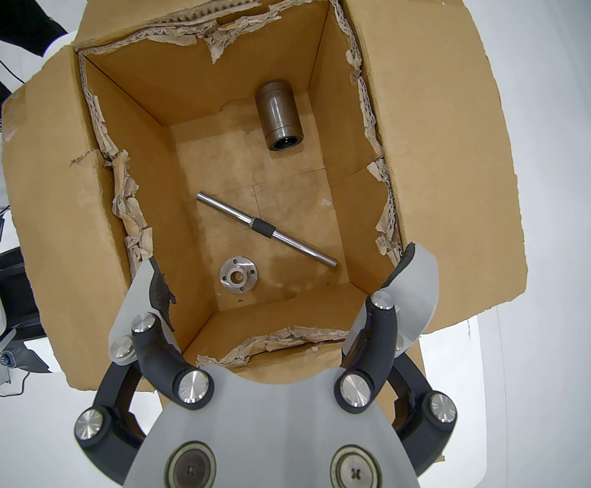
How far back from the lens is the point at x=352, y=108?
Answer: About 21.6 cm from the camera.
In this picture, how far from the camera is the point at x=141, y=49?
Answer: Around 19.4 cm.
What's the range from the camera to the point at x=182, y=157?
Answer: 33.5 cm.
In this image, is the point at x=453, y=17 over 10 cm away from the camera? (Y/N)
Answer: Y
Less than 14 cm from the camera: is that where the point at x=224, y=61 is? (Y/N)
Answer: N
